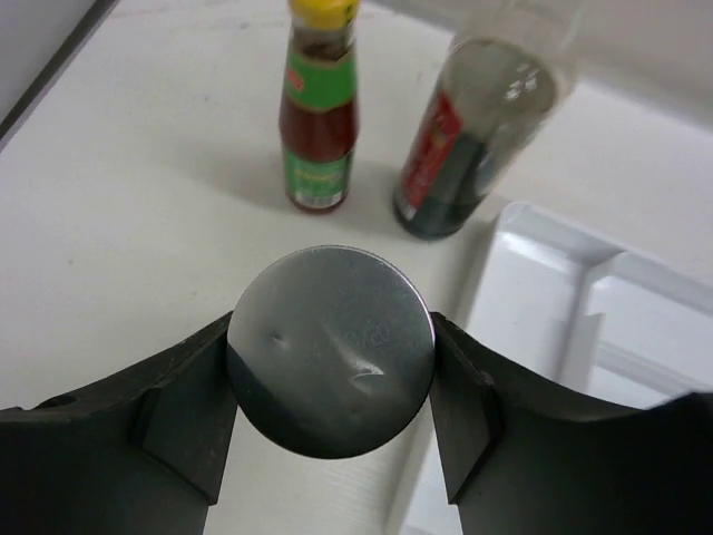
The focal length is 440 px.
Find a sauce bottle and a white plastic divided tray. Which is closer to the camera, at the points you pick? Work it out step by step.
Sauce bottle: at (318, 110), depth ≈ 24.1 cm
White plastic divided tray: at (573, 305), depth ≈ 35.4 cm
Comparison: 24.1 < 35.4
Closer to the camera: sauce bottle
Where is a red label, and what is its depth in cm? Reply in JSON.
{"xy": [441, 125], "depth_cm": 23.8}
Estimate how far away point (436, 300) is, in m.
0.35
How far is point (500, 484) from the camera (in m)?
0.07
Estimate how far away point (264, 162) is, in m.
0.37
